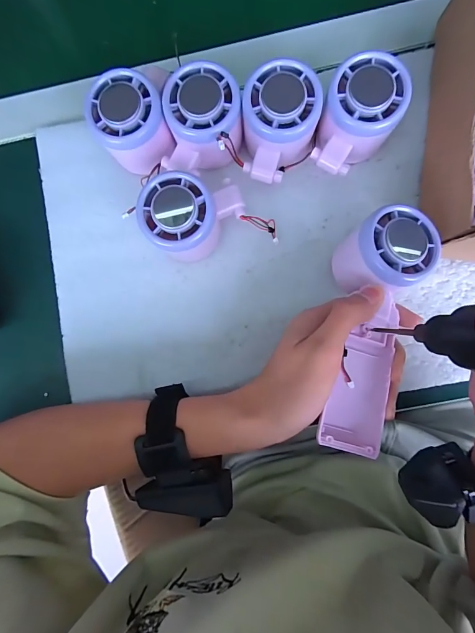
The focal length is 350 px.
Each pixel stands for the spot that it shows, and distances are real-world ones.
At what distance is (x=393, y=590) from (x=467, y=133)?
0.323m

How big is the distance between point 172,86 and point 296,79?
8.7cm

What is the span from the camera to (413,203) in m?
0.287

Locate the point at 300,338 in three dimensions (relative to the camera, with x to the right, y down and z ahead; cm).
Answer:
(4.1, 1.4, 22.8)

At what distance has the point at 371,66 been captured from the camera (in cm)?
23.9

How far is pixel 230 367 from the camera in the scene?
290 millimetres

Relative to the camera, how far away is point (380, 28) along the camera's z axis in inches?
11.91

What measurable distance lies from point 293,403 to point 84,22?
788 mm

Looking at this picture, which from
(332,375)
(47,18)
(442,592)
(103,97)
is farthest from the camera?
(47,18)

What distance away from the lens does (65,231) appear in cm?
30.1

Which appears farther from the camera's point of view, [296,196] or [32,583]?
[296,196]

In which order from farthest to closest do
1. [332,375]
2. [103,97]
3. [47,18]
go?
1. [47,18]
2. [103,97]
3. [332,375]

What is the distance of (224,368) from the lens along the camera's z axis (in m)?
0.290

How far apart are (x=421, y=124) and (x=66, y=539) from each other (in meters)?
0.436

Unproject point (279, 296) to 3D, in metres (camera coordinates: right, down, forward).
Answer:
(0.035, -0.016, 0.291)

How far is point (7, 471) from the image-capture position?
235 millimetres

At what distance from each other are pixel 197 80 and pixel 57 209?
0.157 meters

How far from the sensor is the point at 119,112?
24.9cm

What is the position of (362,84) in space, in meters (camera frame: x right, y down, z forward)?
(0.085, -0.158, 0.239)

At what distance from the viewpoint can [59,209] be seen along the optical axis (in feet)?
0.993

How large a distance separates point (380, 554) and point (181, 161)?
14.01 inches

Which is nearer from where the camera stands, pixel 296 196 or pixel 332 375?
pixel 332 375

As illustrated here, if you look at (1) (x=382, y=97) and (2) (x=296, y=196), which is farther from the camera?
(2) (x=296, y=196)
